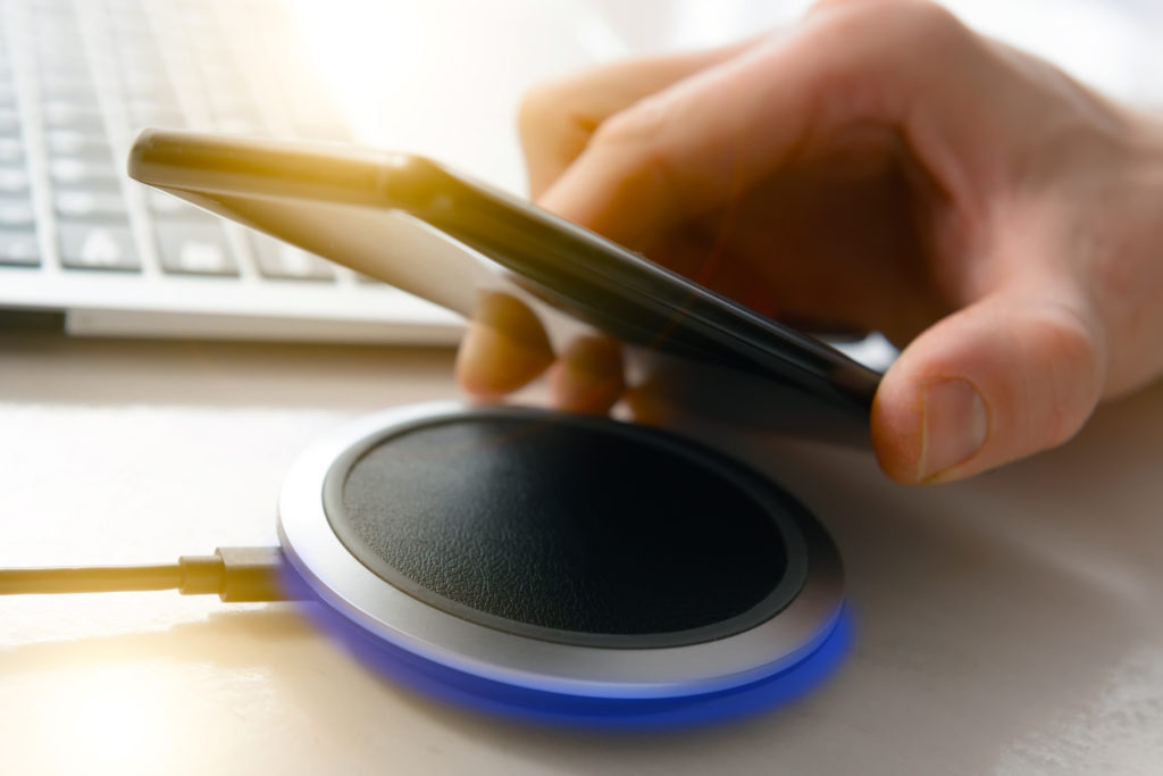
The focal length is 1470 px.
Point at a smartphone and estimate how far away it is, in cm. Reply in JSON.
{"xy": [525, 263], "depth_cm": 23.6}
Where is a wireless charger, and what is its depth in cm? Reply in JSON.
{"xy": [563, 567], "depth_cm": 25.9}
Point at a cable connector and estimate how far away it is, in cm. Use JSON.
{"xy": [234, 574], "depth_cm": 24.5}
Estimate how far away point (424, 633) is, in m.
0.231
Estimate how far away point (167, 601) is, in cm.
24.6
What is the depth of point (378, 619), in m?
0.233
